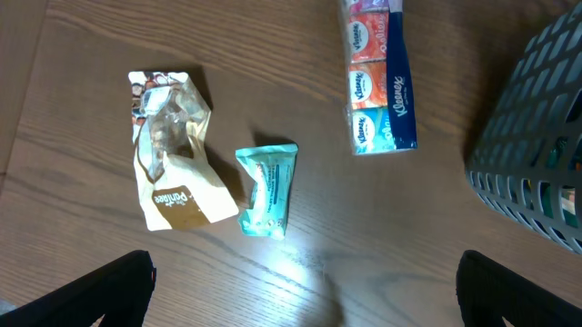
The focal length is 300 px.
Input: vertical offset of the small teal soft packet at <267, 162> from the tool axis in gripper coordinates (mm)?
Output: down by 88
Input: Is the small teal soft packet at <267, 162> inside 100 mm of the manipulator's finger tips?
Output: No
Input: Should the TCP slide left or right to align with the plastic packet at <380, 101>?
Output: right
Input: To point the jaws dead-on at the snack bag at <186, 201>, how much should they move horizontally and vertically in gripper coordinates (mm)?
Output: left by 138, down by 141
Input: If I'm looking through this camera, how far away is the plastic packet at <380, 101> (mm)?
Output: 339
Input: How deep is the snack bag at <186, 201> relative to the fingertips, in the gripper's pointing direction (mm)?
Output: 253
